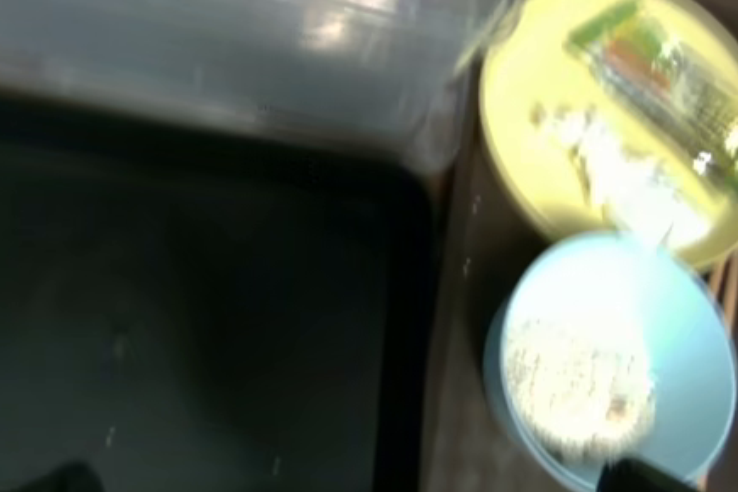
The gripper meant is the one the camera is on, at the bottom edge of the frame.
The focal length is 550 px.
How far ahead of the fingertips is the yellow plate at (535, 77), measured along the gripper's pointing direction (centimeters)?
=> In the gripper's forward direction, the gap from the tips to the yellow plate at (535, 77) measures 27.7 cm.
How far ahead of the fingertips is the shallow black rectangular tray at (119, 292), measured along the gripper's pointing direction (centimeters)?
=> In the gripper's forward direction, the gap from the tips to the shallow black rectangular tray at (119, 292) measures 16.0 cm.
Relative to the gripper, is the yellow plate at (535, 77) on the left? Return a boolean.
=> false
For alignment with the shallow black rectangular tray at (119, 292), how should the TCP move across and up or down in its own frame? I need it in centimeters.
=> In the gripper's frame, pointing the fingers straight at the shallow black rectangular tray at (119, 292) calls for a shift of 10.7 cm left and 4.1 cm down.
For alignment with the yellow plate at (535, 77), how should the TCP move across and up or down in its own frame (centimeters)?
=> To line the gripper up with the yellow plate at (535, 77) in its own frame, it should move 11.0 cm right and 4.4 cm up.
